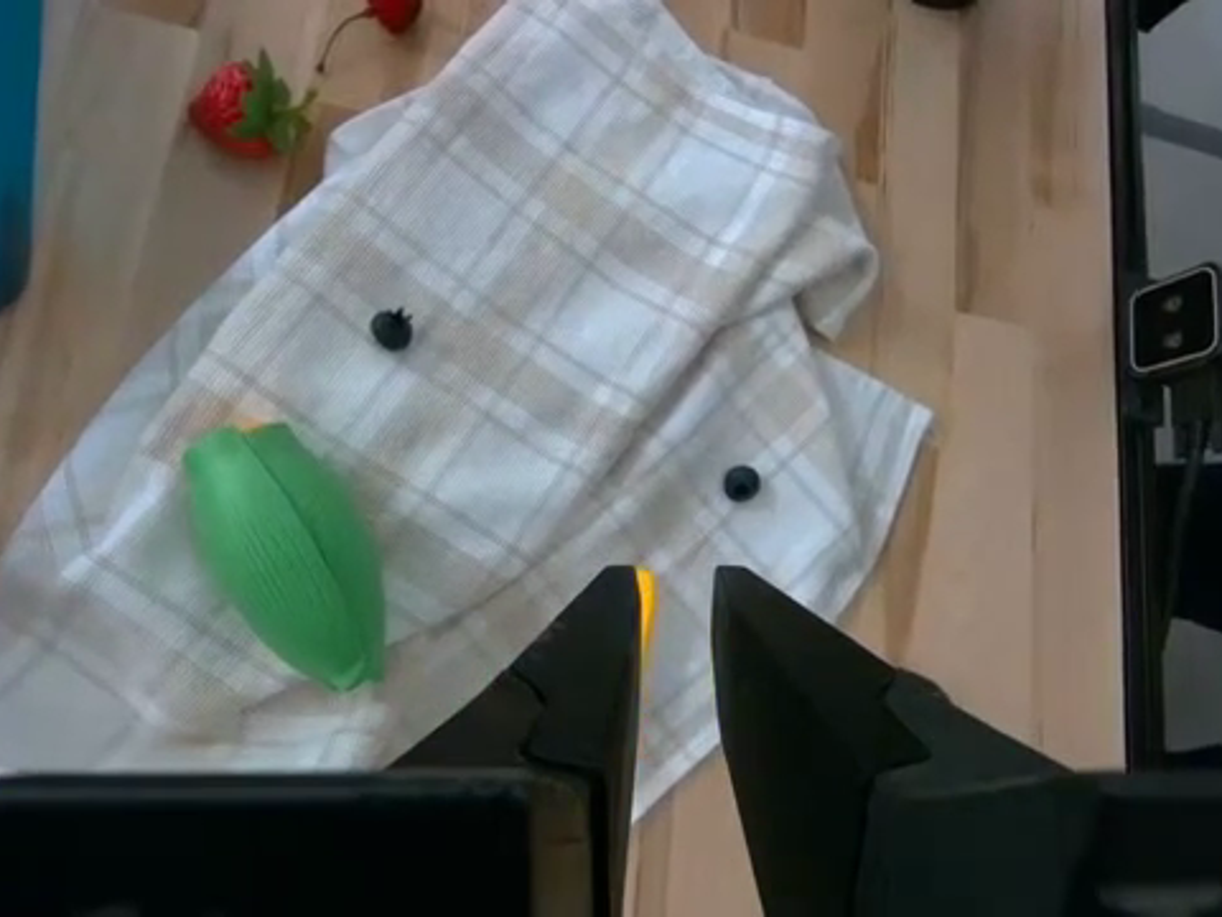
Prompt: What would you say the width of the green pod is?
Response: 45 mm

Prompt: Which one's nearer, the strawberry seen at (248, 118) or the green pod?
Response: The green pod

Prompt: How long is the green pod at its longest point?
Response: 91 mm

